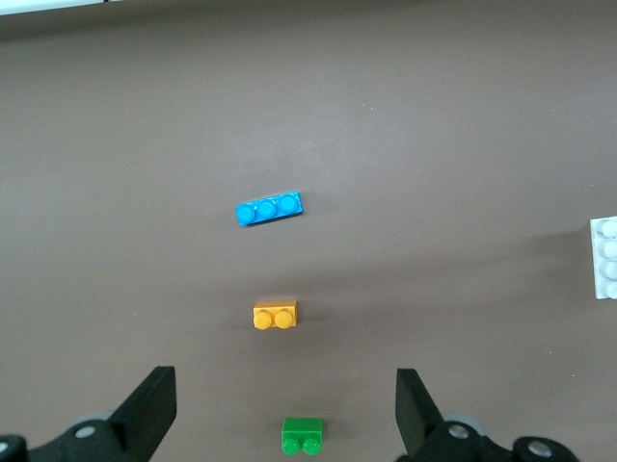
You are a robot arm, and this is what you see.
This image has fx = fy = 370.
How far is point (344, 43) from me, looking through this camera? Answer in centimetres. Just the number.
56
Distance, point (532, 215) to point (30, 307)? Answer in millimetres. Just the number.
821
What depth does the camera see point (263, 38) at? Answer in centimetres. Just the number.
56
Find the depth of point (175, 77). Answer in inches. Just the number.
22
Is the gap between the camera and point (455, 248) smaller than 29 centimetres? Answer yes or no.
No.
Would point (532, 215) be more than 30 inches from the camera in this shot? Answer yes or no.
No.
